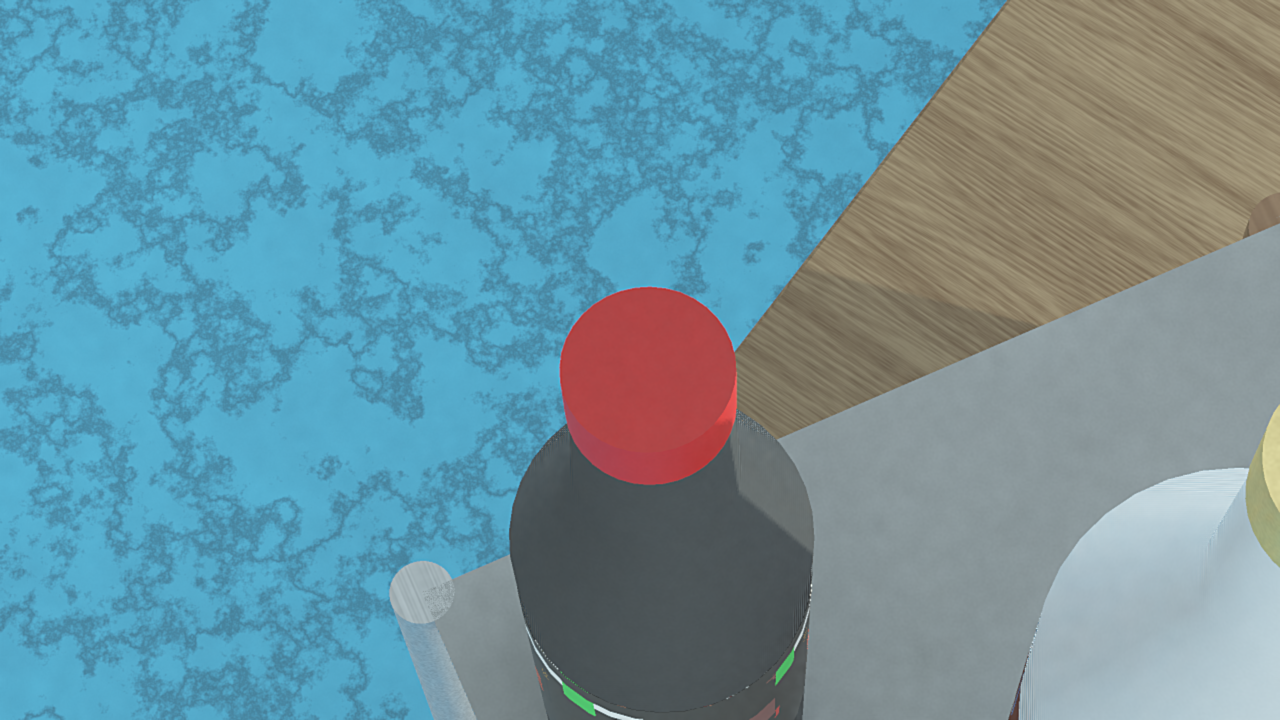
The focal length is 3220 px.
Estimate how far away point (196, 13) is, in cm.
252.5
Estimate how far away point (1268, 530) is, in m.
0.47
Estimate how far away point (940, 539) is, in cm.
77.4
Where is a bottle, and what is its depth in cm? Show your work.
Location: (662, 530)
Opposite edges: (513, 503), (809, 503)
Span in pixels = 809 − 513 = 296 px
Actual span ≈ 5.8 cm
Depth = focal length × actual span / span in pixels = 3220 × 5.8 / 296 = 63.1 cm
